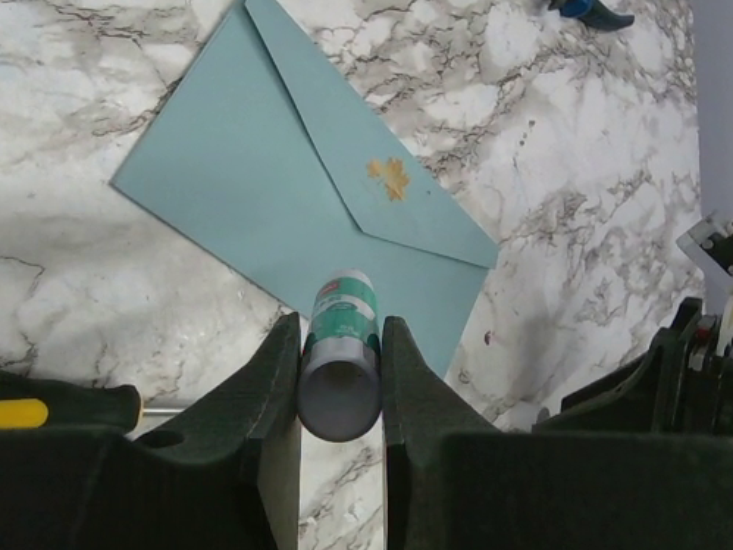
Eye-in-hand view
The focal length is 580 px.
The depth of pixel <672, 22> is 590 mm.
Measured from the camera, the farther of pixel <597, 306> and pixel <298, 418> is pixel <597, 306>.
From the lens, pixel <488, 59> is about 368 mm away.
